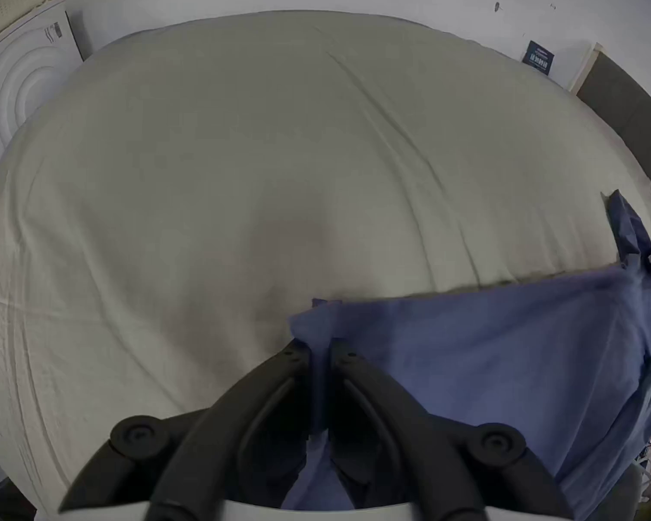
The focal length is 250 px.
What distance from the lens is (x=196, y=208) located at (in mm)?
150

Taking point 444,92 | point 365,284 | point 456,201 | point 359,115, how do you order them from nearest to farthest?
1. point 365,284
2. point 456,201
3. point 359,115
4. point 444,92

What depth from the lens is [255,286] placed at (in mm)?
134

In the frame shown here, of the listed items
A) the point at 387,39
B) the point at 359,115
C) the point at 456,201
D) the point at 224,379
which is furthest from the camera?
the point at 387,39

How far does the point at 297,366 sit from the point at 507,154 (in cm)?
28.7

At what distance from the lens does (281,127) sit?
7.29 inches

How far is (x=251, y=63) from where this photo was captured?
0.243 metres

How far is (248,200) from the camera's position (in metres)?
0.155

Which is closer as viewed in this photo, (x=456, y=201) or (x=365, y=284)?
(x=365, y=284)

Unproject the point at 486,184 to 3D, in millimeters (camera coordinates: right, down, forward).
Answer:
(143, -65, 180)

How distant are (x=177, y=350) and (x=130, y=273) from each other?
0.207 feet

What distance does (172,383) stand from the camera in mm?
109

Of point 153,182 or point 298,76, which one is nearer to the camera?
point 153,182

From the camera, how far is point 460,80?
27.9cm

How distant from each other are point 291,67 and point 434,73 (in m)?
0.220

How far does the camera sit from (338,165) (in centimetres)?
17.1

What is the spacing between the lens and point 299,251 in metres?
0.144

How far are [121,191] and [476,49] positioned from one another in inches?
35.58

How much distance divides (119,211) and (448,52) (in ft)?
2.125

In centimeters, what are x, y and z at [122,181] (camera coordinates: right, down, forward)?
(-17.7, -6.5, 15.6)

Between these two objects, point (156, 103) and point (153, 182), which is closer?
point (153, 182)

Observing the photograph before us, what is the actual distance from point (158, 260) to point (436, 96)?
33.4cm

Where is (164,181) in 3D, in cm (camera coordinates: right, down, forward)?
(-12.6, -5.9, 15.7)
